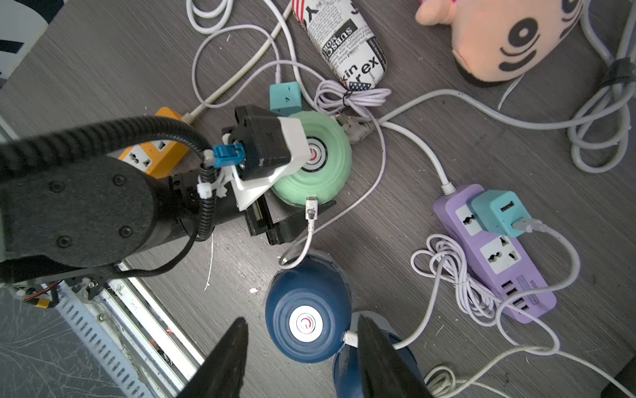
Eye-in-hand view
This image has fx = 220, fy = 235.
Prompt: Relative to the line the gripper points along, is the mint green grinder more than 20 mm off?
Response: yes

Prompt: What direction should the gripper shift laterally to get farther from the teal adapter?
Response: left

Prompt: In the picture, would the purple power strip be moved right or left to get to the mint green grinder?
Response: left

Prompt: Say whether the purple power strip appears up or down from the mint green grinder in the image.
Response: down

